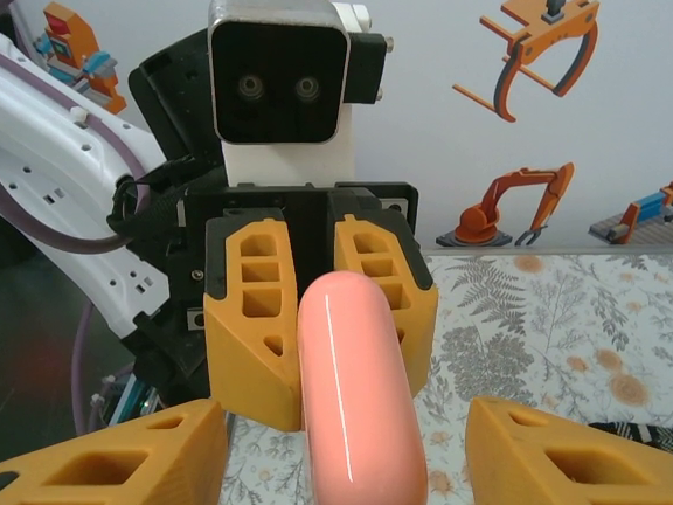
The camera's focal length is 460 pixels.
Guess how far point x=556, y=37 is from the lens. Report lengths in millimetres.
556 millimetres
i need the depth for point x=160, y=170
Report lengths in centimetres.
25.8 centimetres
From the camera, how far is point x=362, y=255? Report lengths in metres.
0.147 metres
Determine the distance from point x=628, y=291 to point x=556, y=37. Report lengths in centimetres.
34.3 centimetres
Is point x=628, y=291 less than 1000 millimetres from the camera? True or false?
true
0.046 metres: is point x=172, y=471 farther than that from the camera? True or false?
true
